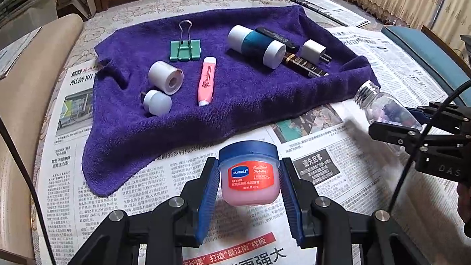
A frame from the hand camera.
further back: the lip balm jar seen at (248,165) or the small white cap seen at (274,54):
The small white cap
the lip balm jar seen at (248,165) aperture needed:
0.03 m
